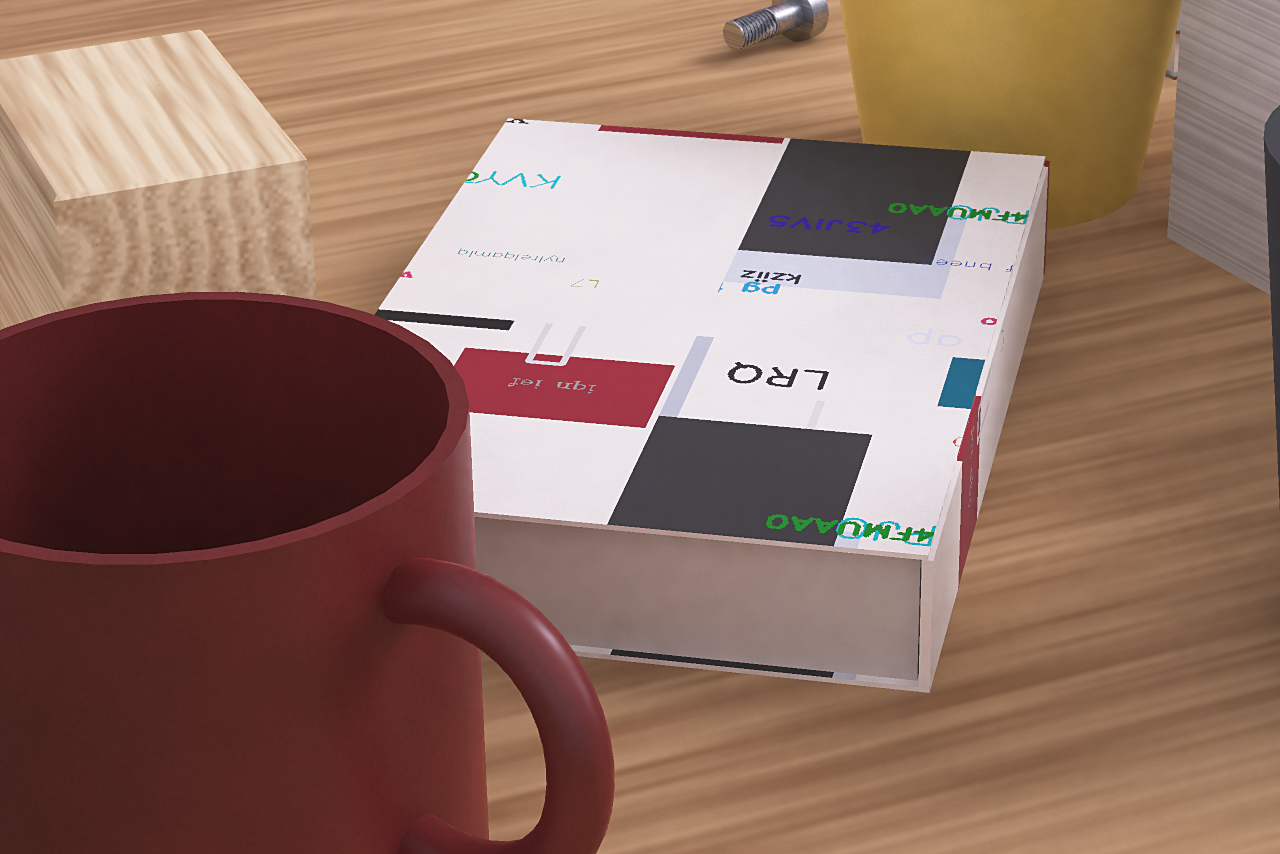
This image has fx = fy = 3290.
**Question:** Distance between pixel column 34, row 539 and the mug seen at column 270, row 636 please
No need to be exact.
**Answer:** around 89mm

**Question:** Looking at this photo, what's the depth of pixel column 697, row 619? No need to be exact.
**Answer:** around 586mm

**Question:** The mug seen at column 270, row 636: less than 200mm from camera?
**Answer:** no

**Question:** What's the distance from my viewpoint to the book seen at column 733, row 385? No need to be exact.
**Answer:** around 626mm

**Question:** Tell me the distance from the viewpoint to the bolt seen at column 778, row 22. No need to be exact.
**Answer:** around 853mm

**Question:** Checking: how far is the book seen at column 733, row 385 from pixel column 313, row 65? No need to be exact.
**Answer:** around 265mm

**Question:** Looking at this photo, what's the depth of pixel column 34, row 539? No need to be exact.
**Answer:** around 546mm

